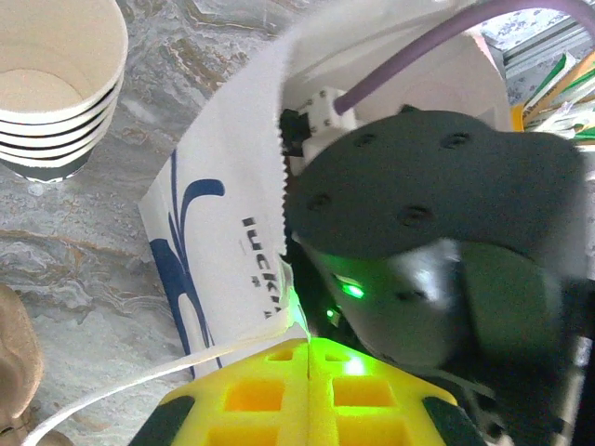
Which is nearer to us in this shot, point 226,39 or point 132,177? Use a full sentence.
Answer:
When point 226,39 and point 132,177 are compared by distance to the camera, the closer is point 132,177.
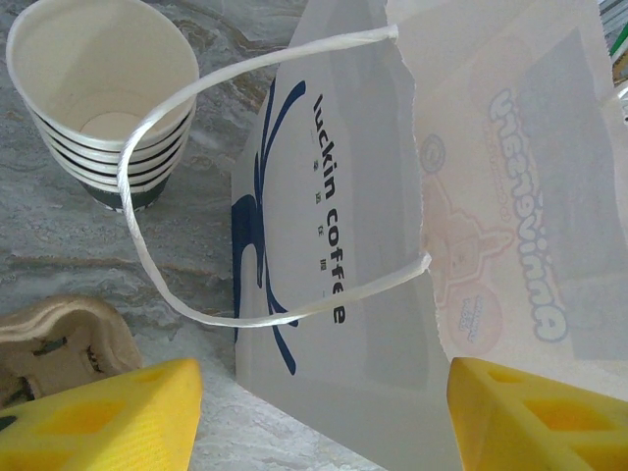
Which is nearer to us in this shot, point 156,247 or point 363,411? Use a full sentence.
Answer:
When point 156,247 and point 363,411 are compared by distance to the camera, the closer is point 363,411.
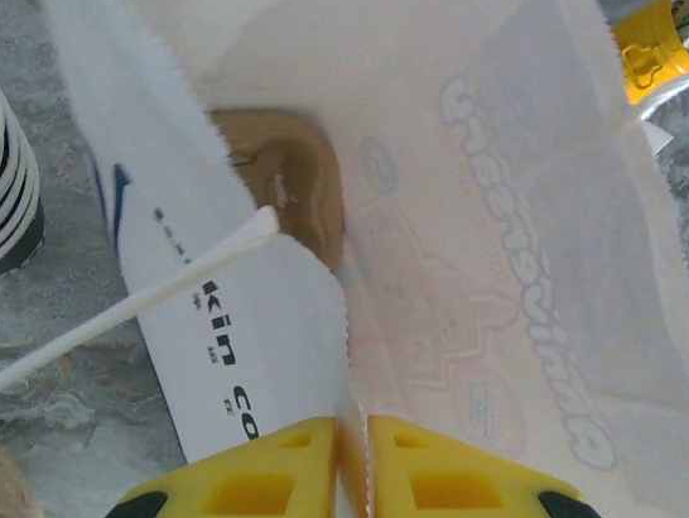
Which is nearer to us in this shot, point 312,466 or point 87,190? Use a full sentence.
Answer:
When point 312,466 and point 87,190 are compared by distance to the camera, the closer is point 312,466.
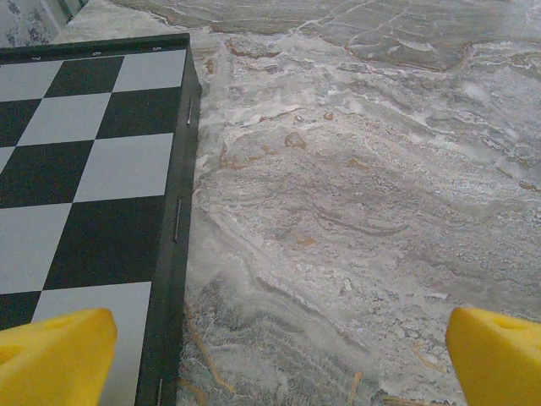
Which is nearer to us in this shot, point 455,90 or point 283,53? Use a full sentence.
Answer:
When point 455,90 and point 283,53 are compared by distance to the camera, the closer is point 455,90.
